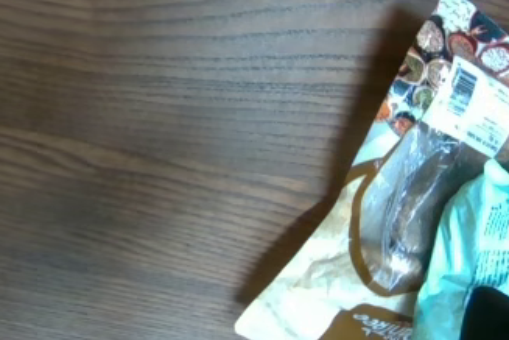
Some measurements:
The white label at x=472, y=109 lies at roughly 0.268 m from the camera.
The forward distance from the fingertips along the gripper's pointing direction to the teal packet at x=492, y=212 is 0.147 m.
The arm's lateral step to align the jaws with the white label at x=472, y=109 is 0.151 m right.
